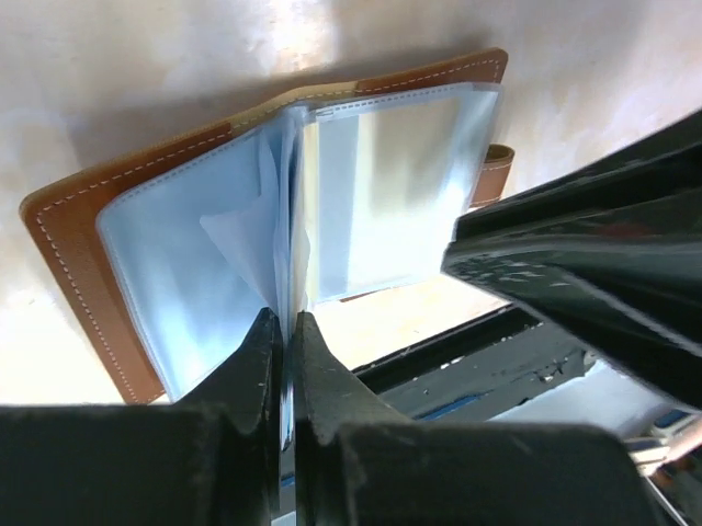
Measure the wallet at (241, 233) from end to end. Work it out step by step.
Real span ~ 15.6 cm
Opposite edges: (72, 309), (491, 123)
Apparent span = sqrt((491 - 72)**2 + (309 - 123)**2) = 458 px
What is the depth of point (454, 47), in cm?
15.7
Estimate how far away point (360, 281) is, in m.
0.20
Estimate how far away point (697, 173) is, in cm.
11.1
